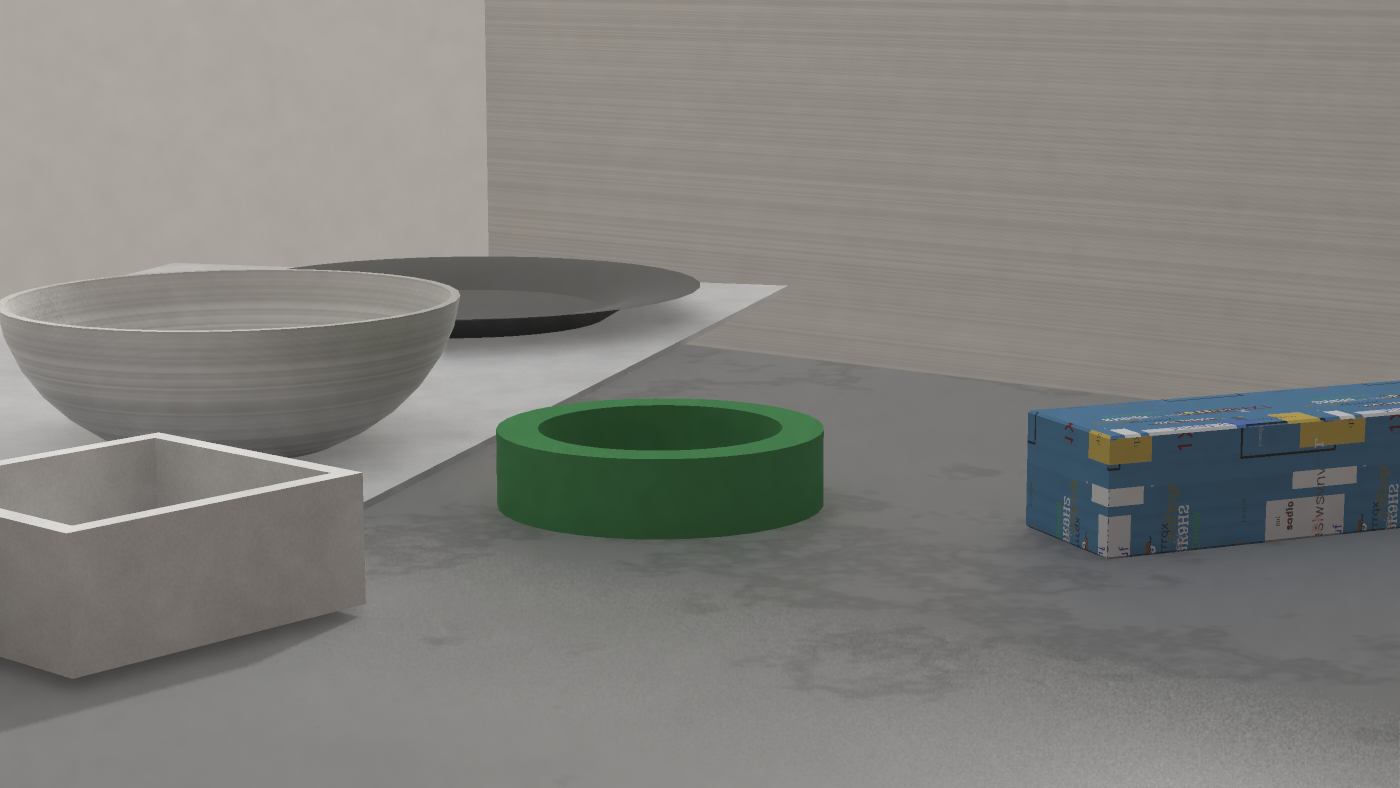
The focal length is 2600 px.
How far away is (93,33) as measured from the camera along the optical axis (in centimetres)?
438.6

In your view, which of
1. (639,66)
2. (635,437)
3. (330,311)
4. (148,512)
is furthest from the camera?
(639,66)

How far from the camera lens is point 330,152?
4.73m

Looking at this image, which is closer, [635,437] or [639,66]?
[635,437]

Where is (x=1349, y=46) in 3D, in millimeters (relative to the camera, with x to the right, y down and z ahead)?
(303, -162, 1214)

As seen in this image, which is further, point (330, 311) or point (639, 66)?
point (639, 66)

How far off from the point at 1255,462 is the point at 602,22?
80.2 cm

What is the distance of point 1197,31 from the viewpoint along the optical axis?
4.135 ft

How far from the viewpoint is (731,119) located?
56.69 inches

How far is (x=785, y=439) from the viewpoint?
78.7 centimetres

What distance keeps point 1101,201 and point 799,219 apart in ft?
0.61

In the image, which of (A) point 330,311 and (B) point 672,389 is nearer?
(A) point 330,311

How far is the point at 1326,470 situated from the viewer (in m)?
0.76

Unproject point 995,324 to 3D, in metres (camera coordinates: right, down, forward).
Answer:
(0.154, -0.036, 1.354)

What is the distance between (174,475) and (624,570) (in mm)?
127

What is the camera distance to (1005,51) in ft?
4.36

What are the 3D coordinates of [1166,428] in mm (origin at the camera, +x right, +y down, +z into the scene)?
(133, 10, 742)

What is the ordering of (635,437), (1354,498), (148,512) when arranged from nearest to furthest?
1. (148,512)
2. (1354,498)
3. (635,437)

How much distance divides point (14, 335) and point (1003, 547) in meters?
0.33

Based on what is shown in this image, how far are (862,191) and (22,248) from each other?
3.20 m

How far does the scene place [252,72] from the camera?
460.1 centimetres

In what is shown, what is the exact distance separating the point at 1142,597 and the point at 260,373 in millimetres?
291

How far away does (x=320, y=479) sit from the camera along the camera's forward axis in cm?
66.4
